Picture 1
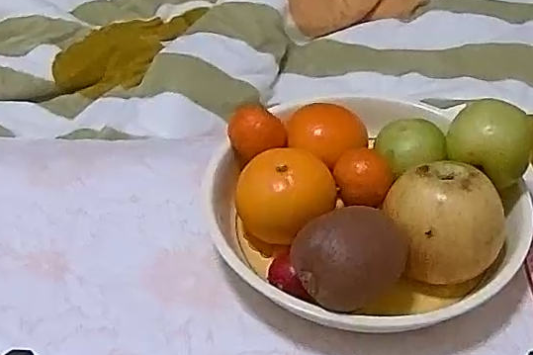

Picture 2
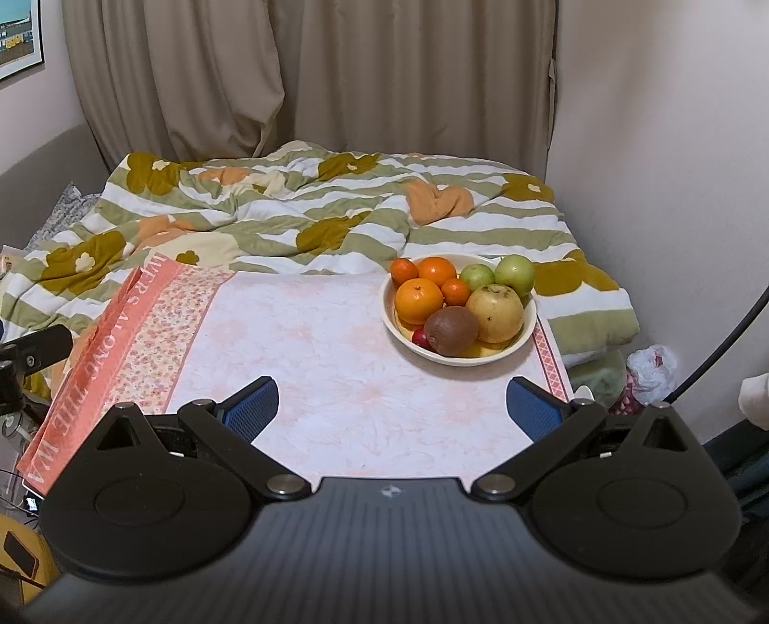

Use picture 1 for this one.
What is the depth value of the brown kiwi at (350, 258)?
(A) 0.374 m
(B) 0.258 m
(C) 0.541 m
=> (A)
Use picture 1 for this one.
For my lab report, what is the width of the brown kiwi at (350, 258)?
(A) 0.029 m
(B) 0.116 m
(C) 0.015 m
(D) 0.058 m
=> (D)
